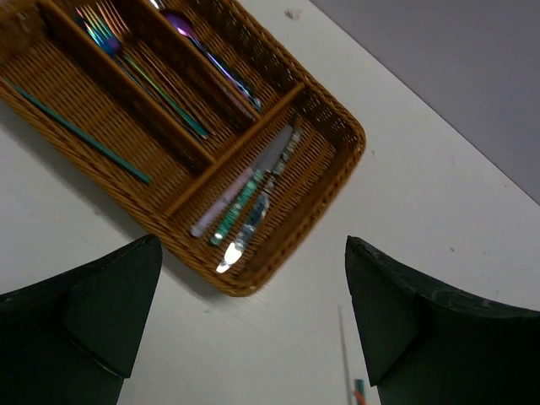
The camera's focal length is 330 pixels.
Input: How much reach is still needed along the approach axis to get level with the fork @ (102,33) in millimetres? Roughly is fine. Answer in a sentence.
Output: Only counting the approach direction, the fork @ (102,33) is forward of the fingertip plane by 342 mm.
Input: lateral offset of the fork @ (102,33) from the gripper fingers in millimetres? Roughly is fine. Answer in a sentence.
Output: Lining my fingers up with the fork @ (102,33) takes a sideways move of 198 mm to the left.
